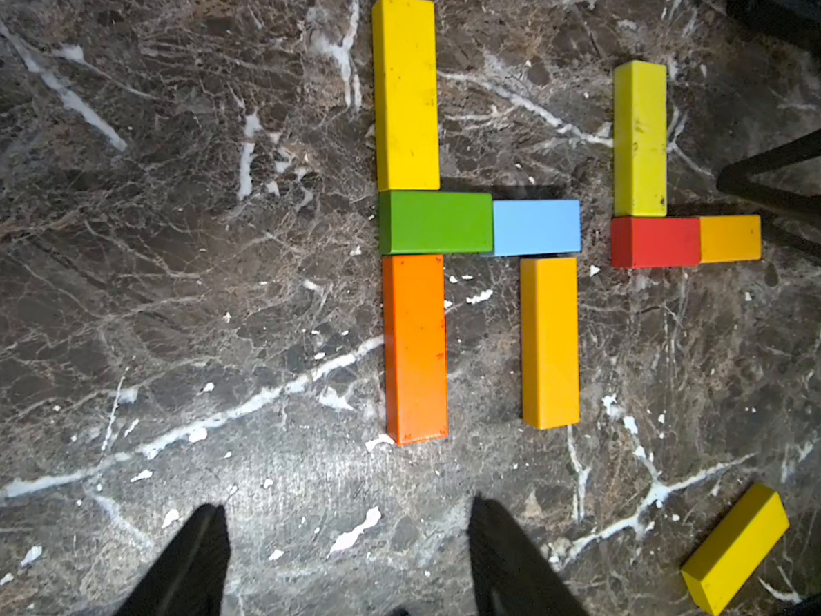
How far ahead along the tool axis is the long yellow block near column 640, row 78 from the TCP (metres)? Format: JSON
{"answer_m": 0.239}

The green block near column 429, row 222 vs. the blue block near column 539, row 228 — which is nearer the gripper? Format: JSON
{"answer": "green block"}

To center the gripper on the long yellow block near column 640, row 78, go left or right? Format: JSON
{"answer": "right"}

